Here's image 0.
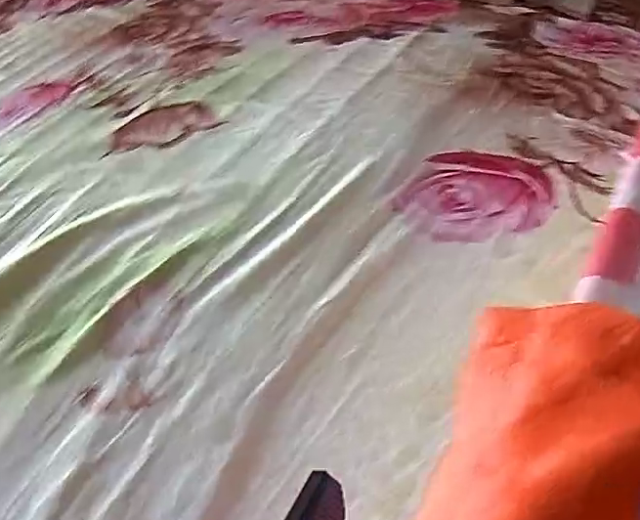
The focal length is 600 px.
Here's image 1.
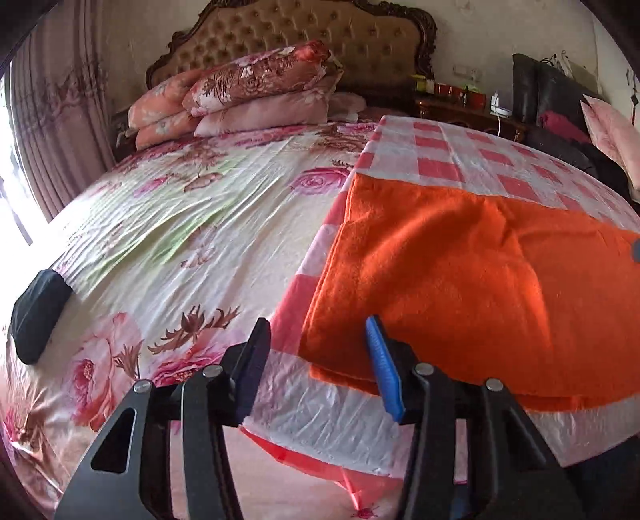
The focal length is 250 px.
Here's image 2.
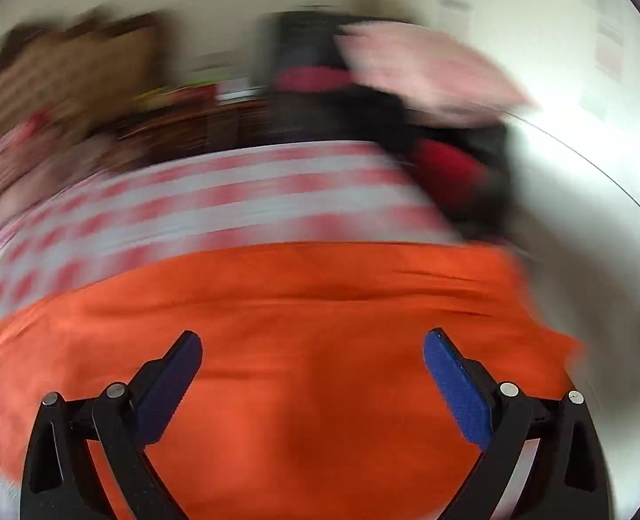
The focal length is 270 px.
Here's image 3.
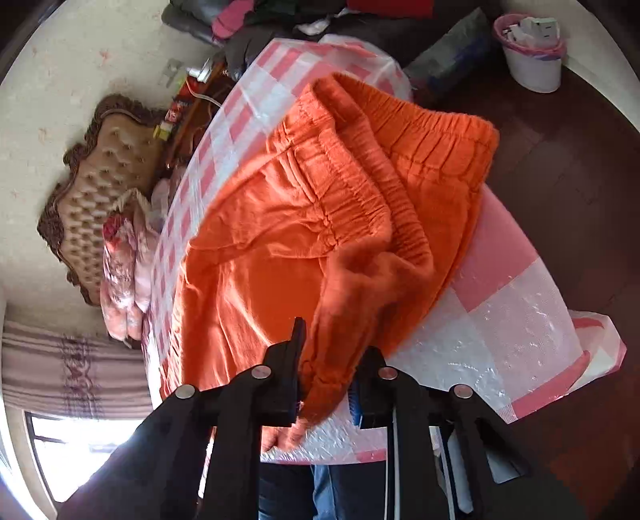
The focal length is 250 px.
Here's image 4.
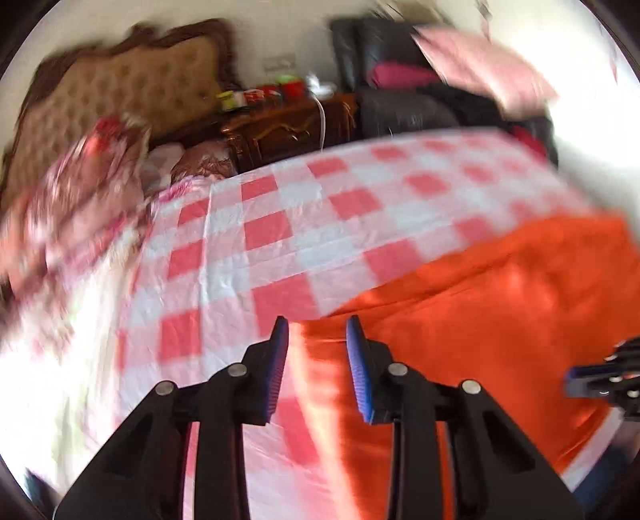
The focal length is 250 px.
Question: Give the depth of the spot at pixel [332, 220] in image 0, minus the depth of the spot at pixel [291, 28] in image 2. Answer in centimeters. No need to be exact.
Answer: -41 cm

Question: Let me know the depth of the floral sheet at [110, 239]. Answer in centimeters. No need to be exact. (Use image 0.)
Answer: approx. 48 cm

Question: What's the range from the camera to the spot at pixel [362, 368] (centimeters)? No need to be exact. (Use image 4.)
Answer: approx. 9 cm

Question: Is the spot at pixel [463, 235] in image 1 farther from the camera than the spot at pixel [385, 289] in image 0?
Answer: no

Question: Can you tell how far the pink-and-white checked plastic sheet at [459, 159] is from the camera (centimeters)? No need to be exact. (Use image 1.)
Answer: approx. 29 cm

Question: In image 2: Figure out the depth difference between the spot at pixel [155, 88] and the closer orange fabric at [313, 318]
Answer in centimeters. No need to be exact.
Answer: approx. 80 cm

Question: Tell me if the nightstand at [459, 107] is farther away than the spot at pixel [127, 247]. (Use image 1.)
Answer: yes

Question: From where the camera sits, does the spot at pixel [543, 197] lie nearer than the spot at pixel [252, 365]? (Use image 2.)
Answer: no

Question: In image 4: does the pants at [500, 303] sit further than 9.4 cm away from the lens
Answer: yes

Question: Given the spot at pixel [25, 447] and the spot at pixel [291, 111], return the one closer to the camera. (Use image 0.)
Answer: the spot at pixel [25, 447]

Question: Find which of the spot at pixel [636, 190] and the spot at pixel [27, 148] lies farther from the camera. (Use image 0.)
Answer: the spot at pixel [27, 148]

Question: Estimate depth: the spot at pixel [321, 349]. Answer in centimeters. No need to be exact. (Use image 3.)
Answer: approx. 9 cm

